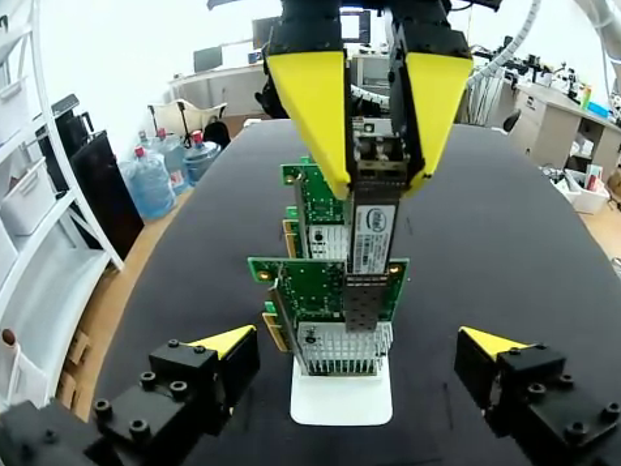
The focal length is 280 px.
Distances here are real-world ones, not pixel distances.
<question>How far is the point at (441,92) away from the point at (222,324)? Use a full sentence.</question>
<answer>The estimated distance from the point at (222,324) to the point at (441,92) is 10.4 inches.</answer>
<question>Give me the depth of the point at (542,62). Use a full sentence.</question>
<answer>Measured from the camera, the point at (542,62) is 48.0 inches away.</answer>
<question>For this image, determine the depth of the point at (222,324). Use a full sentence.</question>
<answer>The range from the camera to the point at (222,324) is 10.1 inches.</answer>
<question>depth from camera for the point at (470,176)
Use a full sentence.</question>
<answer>The camera is separated from the point at (470,176) by 16.4 inches.</answer>
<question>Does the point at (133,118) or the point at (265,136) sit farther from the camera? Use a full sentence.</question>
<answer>Between the point at (133,118) and the point at (265,136), the one lying at greater depth is the point at (133,118).</answer>
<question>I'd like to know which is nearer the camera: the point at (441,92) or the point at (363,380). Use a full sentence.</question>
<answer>Of the point at (441,92) and the point at (363,380), the lower depth value goes to the point at (441,92).</answer>
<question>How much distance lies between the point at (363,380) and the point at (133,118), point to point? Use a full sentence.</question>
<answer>The 3D distance between the point at (363,380) and the point at (133,118) comes to 99.2 inches.</answer>
